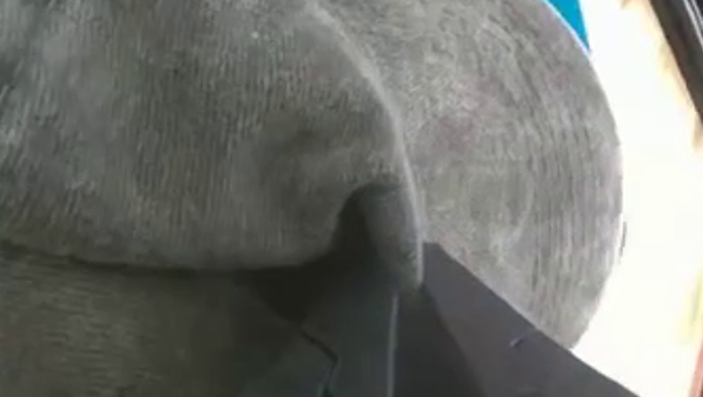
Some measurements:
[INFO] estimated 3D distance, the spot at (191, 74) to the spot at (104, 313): 0.04 metres.
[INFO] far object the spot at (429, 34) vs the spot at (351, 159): The spot at (429, 34).
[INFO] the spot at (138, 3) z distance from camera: 0.10 metres.
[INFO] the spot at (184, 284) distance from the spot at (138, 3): 0.04 metres.
